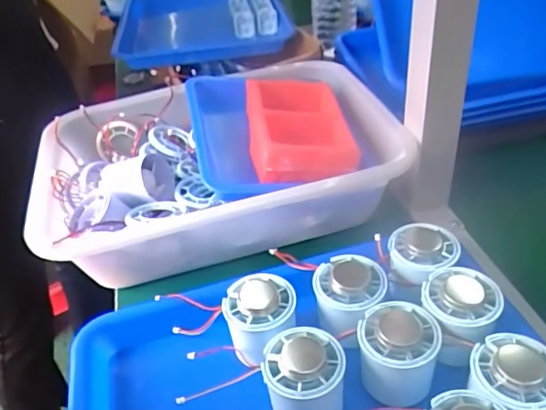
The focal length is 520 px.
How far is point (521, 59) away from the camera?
54.3 cm

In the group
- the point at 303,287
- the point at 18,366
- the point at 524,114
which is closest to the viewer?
the point at 303,287

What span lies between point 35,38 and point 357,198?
520mm

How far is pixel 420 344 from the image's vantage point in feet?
1.13

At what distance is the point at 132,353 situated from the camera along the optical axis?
43.3 centimetres

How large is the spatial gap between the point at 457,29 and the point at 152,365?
0.36 meters

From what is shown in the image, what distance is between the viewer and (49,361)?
3.174ft

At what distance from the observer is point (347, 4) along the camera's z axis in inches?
30.13

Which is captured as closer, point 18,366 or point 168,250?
point 168,250

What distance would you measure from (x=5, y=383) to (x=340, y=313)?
0.75m

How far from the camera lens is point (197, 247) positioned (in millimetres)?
464

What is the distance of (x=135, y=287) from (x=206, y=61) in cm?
35.0

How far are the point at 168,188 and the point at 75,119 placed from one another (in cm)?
16.2

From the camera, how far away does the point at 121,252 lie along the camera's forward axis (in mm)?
431

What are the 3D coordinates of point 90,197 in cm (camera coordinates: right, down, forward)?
(-17.5, -0.7, 49.4)

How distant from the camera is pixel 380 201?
52.1 centimetres

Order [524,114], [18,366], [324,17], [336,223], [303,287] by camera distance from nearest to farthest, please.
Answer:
[303,287], [336,223], [524,114], [324,17], [18,366]

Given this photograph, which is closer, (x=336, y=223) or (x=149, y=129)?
(x=336, y=223)

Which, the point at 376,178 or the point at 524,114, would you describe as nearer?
the point at 376,178

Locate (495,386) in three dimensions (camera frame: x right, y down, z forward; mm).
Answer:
(136, 112, 317)

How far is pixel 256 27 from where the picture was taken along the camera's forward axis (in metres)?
0.75

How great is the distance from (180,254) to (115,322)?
80 millimetres

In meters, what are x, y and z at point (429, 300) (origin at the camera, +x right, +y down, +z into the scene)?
(0.113, 0.069, 0.374)
